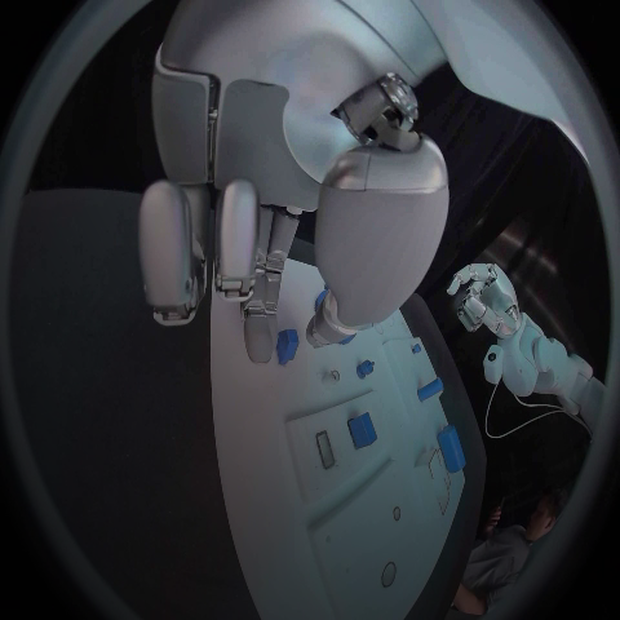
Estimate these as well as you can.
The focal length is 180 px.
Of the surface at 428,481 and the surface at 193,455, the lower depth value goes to the surface at 193,455.
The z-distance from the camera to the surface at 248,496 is 8 centimetres.
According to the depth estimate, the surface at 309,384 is 15 centimetres from the camera.
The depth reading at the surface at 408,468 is 16 centimetres.
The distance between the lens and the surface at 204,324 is 13 centimetres.
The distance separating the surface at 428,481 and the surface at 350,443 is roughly 13 centimetres.
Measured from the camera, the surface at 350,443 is 13 centimetres away.
